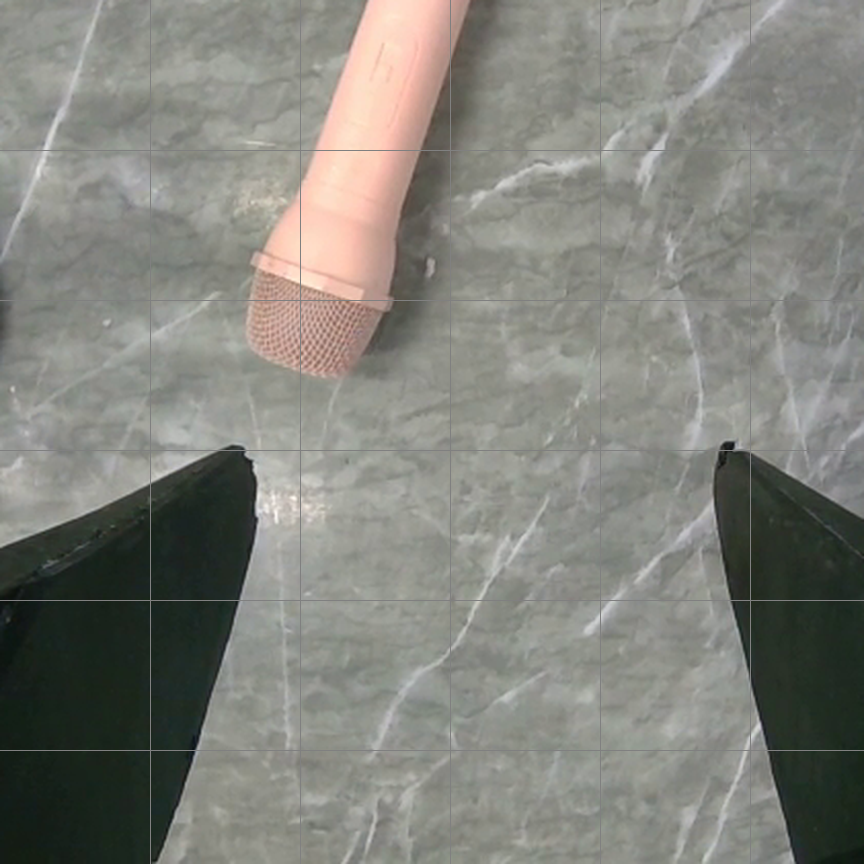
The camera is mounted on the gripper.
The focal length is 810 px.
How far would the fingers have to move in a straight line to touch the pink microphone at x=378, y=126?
0.16 metres
